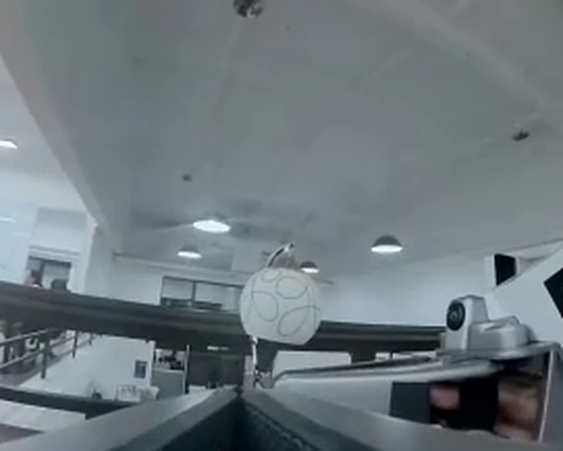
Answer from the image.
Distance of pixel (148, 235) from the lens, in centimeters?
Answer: 566.1
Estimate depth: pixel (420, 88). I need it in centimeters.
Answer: 287.3
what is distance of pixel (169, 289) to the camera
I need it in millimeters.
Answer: 6220
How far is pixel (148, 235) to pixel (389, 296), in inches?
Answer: 194.4
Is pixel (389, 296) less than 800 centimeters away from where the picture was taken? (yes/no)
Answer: yes
